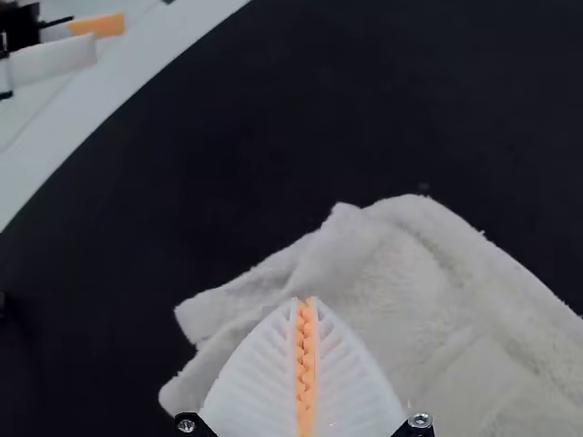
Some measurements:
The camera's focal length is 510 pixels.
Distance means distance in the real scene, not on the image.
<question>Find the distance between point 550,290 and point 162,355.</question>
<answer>7.5 inches</answer>
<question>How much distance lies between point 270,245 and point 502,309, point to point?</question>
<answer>4.8 inches</answer>
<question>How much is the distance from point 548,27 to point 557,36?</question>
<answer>0.4 inches</answer>
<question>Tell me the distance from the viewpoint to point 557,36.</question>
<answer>9.8 inches</answer>
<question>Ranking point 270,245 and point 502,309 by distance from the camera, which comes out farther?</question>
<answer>point 270,245</answer>
